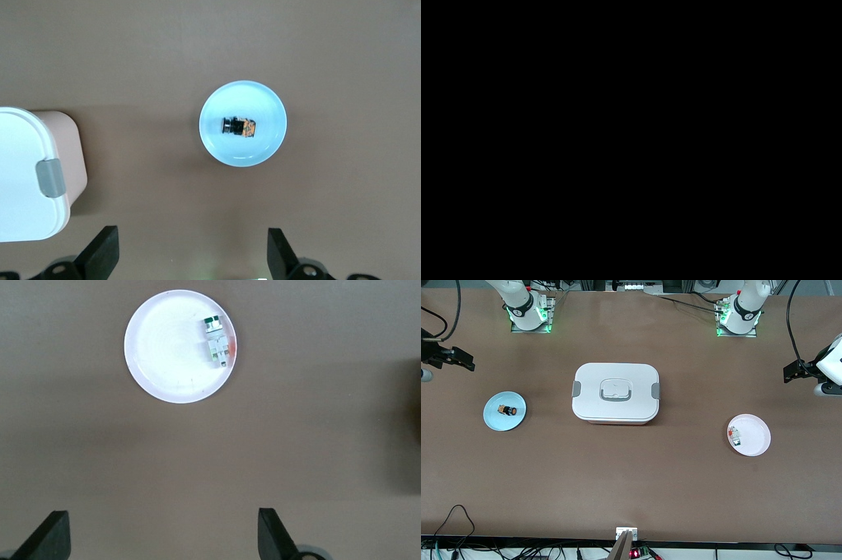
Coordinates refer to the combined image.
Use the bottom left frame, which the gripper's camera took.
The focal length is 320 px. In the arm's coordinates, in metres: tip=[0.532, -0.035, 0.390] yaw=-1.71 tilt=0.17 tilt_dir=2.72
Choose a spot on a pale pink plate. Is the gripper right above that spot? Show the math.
Pale pink plate: at (167, 351)
Going straight down, the gripper lands at: (190, 375)
Gap right in the picture ≈ -0.038 m
Gap up in the picture ≈ 0.042 m
Picture right, in the arm's axes = (cos(yaw), sin(yaw)) = (cos(-1.71), sin(-1.71)) = (-0.139, -0.990)
Picture up, in the arm's axes = (-sin(yaw), cos(yaw)) = (0.990, -0.139)
Move = gap right × picture right + gap up × picture up = -0.038 × (-0.139, -0.990) + 0.042 × (0.990, -0.139) = (0.047, 0.032) m
Goal = tip + move = (0.532, -0.035) + (0.047, 0.032) = (0.579, -0.003) m
Distance to move = √(0.047² + 0.032²) = 0.057 m
Lined up (within 0.02 m)? 0.057 ≥ 0.02, so no
